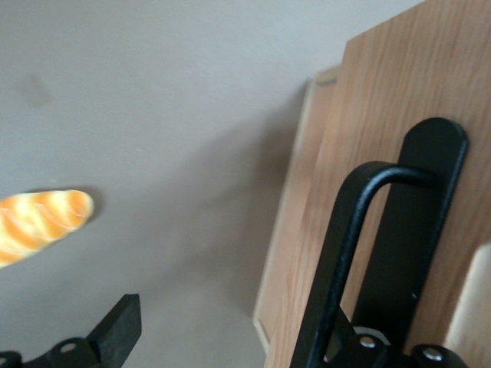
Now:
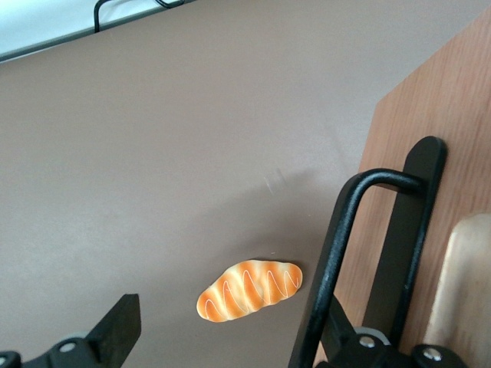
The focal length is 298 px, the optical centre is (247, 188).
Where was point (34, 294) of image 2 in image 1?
out of view
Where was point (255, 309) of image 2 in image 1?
[31, 249]
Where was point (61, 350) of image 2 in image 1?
on the gripper
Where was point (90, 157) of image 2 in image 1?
out of view
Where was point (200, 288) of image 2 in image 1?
out of view
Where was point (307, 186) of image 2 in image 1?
[74, 91]
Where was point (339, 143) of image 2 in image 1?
[107, 28]
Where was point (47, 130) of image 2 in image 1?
out of view
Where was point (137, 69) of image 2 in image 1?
out of view
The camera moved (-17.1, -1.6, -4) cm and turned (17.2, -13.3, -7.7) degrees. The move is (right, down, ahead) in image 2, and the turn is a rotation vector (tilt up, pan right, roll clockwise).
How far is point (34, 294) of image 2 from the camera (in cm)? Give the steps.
In image 1: out of view, so can't triangulate
Depth ≈ 38.6 cm
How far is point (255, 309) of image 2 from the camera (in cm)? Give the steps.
In image 1: (31, 249)
Lens distortion: small
Corrected for the turn = (31, 249) rotated by (-17.2, 13.3, 7.7) degrees = (98, 310)
Parallax in x = 98 − 255 = -157 px
Pixels from centre = 98 − 247 = -149 px
Depth = (focal length × move right − pixels from centre × move ahead) / parallax = (298 × (-17.1) − (-149) × (-4)) / (-157) = (-5095.8 − 596) / (-157) = -5691.8 / (-157) = 36.3 cm
